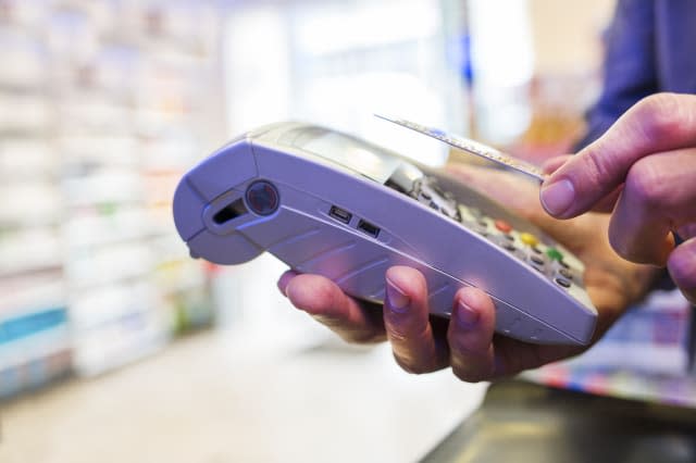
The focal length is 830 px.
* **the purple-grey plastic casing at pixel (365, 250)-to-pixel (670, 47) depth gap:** 153 mm
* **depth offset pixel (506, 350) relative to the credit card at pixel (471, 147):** 51 mm
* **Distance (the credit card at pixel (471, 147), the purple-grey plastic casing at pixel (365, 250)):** 61 mm
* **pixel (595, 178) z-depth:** 296 mm
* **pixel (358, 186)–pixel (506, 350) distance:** 106 mm
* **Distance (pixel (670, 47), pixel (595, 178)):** 244 mm
